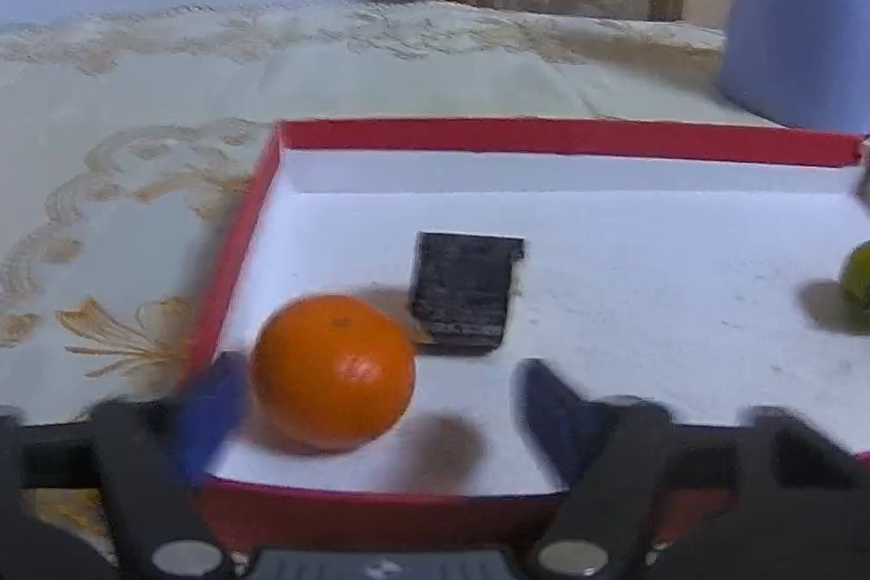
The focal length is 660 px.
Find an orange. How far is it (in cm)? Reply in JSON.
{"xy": [334, 363], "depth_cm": 15.6}
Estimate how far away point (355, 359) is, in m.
0.158
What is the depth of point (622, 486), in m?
0.073
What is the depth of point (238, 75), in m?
0.437
